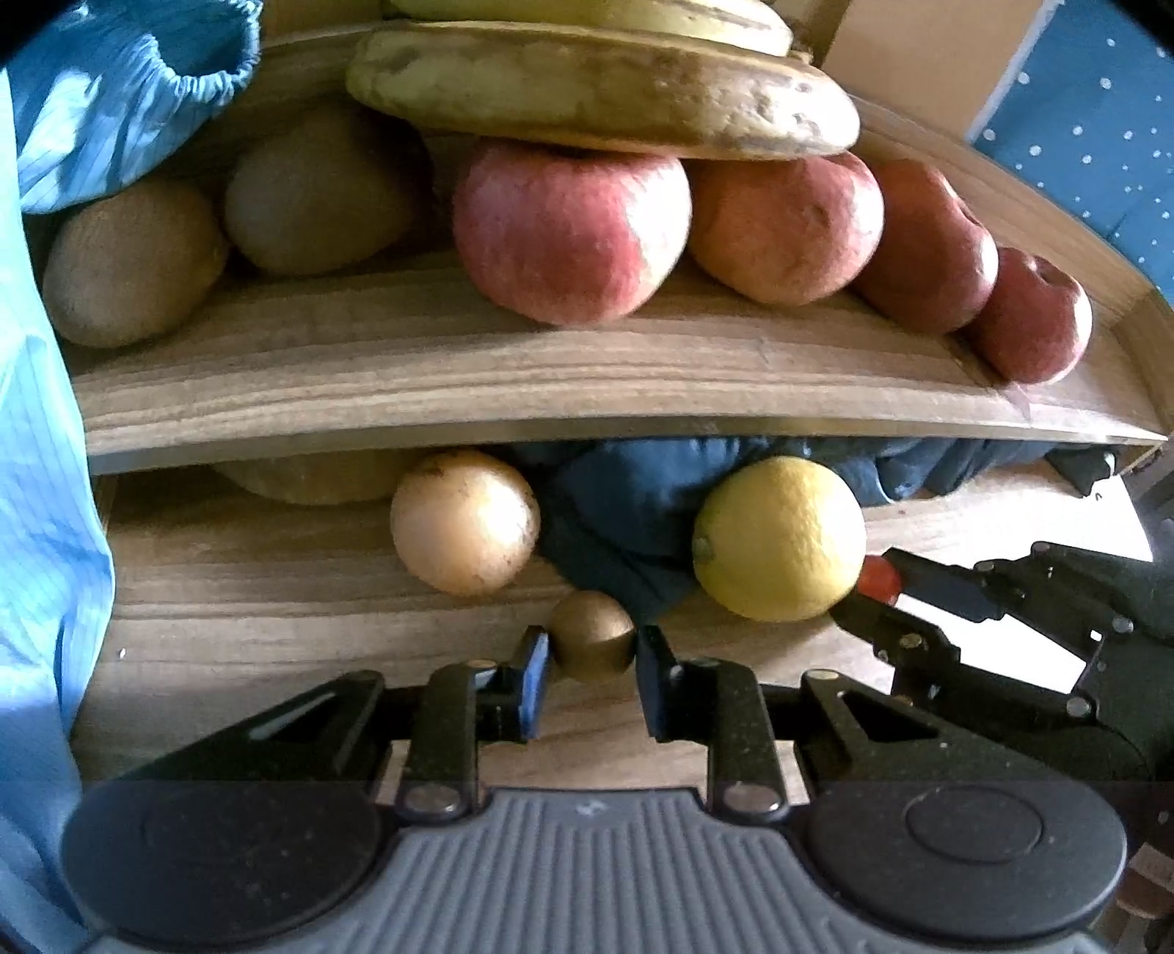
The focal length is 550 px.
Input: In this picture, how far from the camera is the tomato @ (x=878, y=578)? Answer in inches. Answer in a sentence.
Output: It's about 7.3 inches away.
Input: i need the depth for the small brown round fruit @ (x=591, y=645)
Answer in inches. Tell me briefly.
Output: Estimated at 5.4 inches.
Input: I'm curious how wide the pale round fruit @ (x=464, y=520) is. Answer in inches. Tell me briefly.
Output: 1.8 inches
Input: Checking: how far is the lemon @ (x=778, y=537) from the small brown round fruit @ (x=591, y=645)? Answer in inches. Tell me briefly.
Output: 2.5 inches
